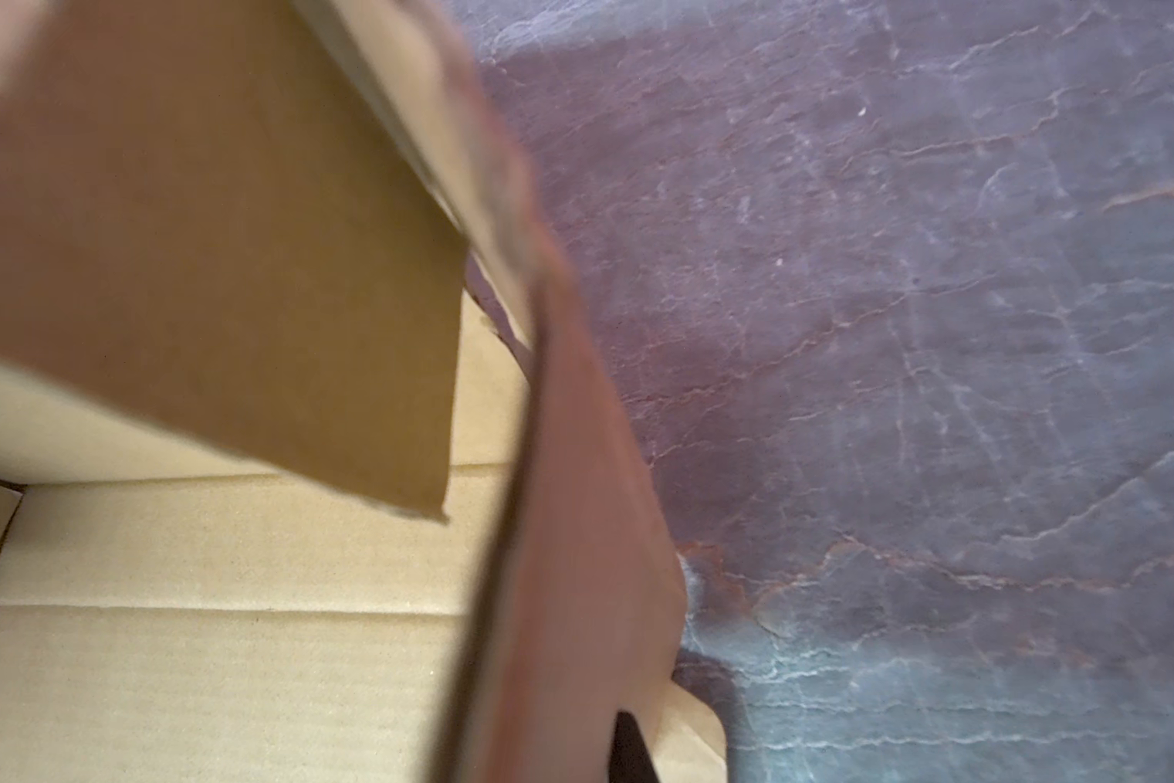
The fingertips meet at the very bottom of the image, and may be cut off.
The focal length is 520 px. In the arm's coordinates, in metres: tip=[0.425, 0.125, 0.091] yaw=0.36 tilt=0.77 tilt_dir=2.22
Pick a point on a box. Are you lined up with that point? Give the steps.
Box: at (326, 574)
Where the gripper would land, going straight down: (641, 684)
Gap right in the picture ≈ -0.113 m
Gap up in the picture ≈ 0.033 m
Picture right, in the arm's axes = (cos(yaw), sin(yaw)) = (cos(0.36), sin(0.36)) = (0.936, 0.352)
Picture up, in the arm's axes = (-sin(yaw), cos(yaw)) = (-0.352, 0.936)
Move = gap right × picture right + gap up × picture up = -0.113 × (0.936, 0.352) + 0.033 × (-0.352, 0.936) = (-0.117, -0.009) m
Goal = tip + move = (0.425, 0.125) + (-0.117, -0.009) = (0.308, 0.116) m
Length of the move = √((-0.117)² + (-0.009)²) = 0.117 m
Lined up (within 0.02 m)? 0.117 ≥ 0.02, so no
